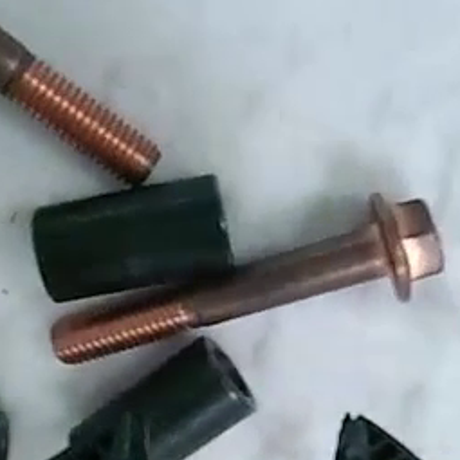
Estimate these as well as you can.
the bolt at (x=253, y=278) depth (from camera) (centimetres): 14.0
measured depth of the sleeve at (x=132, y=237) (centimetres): 13.3
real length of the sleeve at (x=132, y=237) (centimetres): 3.2
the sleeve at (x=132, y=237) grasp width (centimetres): 1.6
